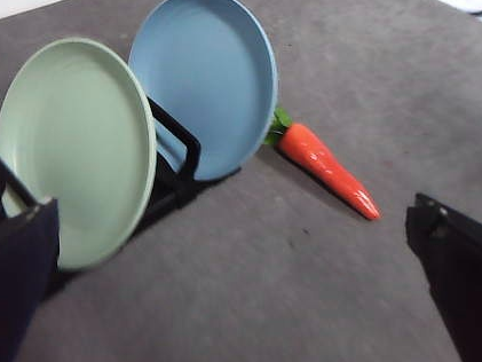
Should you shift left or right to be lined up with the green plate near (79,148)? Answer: Left.
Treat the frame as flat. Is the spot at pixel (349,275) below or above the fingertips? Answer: Below.
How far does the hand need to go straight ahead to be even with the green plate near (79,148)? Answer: 329 millimetres.
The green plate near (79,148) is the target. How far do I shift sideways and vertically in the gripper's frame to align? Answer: Left 147 millimetres, then down 134 millimetres.
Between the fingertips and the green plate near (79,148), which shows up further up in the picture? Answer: The green plate near (79,148).
